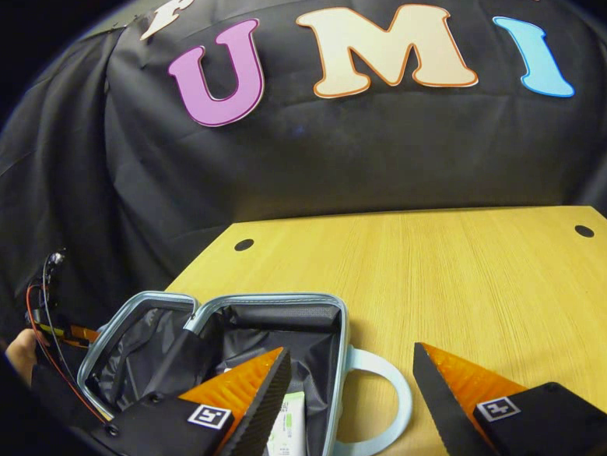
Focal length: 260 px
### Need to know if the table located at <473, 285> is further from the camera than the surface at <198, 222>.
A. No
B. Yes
A

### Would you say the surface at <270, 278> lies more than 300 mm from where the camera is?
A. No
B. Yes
B

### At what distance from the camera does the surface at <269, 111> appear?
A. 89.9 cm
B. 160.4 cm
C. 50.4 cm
C

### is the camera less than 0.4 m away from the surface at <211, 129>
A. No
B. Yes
A

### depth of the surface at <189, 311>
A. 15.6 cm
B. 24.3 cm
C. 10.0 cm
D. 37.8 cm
D

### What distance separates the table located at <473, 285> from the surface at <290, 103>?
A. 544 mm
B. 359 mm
A

